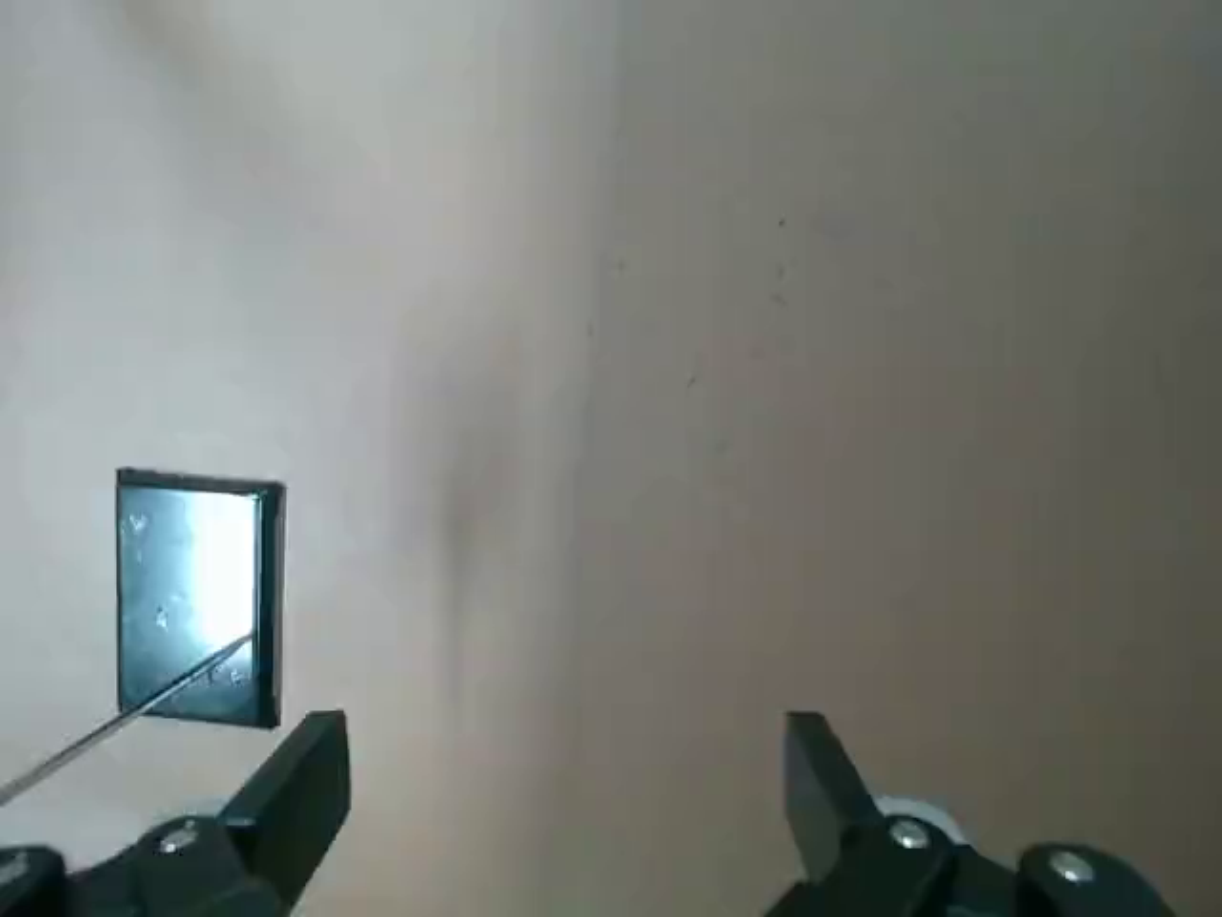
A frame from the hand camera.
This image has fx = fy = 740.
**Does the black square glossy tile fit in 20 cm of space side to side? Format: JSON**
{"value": true}

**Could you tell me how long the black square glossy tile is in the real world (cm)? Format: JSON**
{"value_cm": 20.2}

